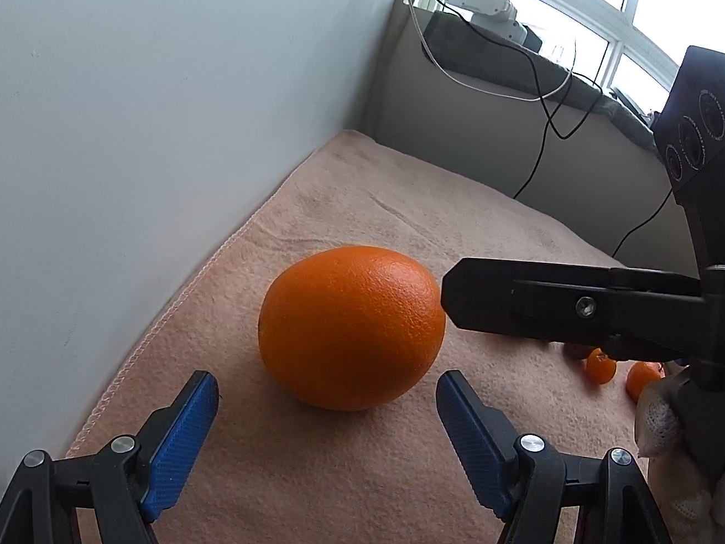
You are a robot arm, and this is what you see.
The large orange near (350, 326) doesn't move. Which direction in the frame, up or down, does the pink towel near (313, 521) have to travel to reach it?
Answer: up
At a 10 centimetres opening, is the large orange near (350, 326) too wide for the gripper fingers?
Answer: Nope.
